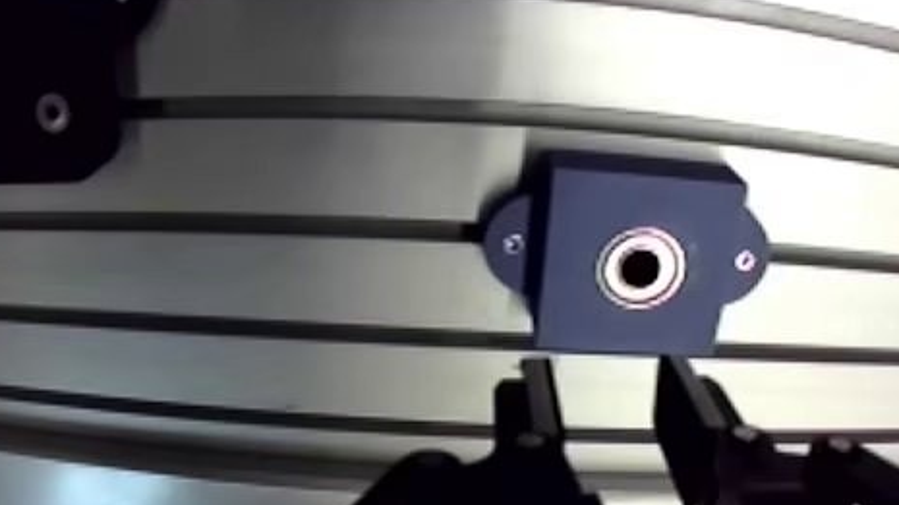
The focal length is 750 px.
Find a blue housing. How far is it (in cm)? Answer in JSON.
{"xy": [579, 213], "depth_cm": 26.8}
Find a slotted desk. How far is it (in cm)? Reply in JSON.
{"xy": [240, 267], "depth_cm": 30.7}
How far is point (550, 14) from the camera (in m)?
0.255
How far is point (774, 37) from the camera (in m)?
0.256
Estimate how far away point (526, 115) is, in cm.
28.0
